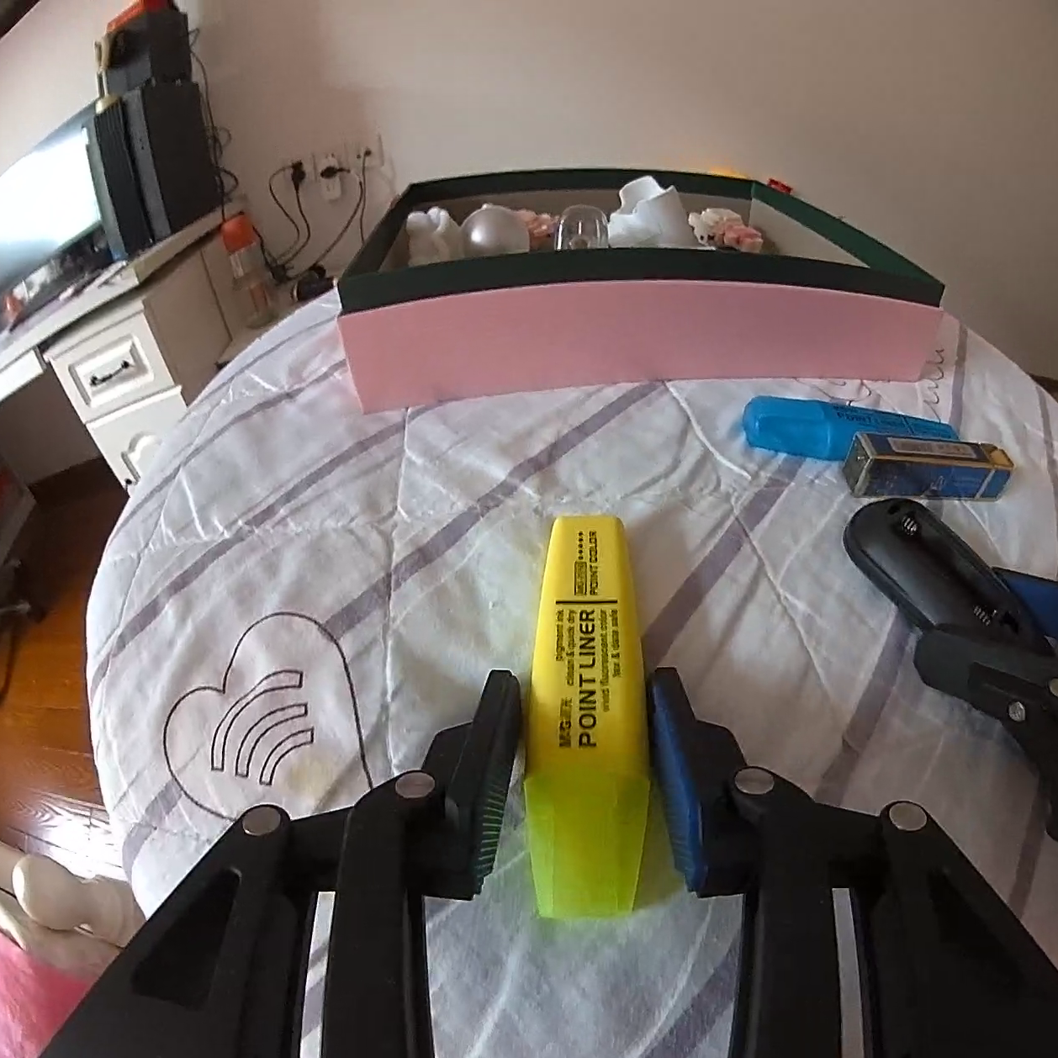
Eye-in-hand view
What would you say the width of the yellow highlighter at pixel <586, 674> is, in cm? 2.4cm
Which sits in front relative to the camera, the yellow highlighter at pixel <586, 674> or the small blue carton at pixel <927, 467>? the yellow highlighter
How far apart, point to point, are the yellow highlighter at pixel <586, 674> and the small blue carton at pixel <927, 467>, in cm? 14.6cm
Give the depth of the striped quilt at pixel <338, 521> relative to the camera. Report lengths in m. 0.154m
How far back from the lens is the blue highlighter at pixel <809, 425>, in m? 0.172m
